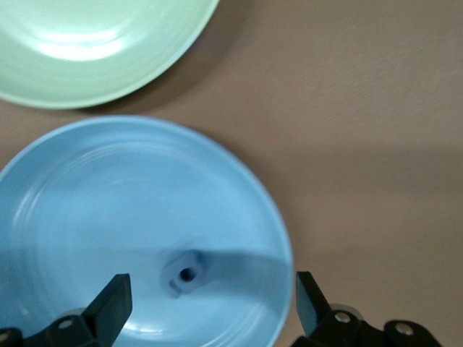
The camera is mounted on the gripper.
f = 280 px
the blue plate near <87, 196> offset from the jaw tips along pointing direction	2.8 cm.
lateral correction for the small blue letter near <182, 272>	Left.
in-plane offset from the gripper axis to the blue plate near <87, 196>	Left: 8.6 cm; up: 4.2 cm.
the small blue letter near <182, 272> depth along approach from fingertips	2.1 cm.
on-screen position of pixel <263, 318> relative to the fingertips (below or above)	Below.
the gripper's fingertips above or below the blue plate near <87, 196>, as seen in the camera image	Below.
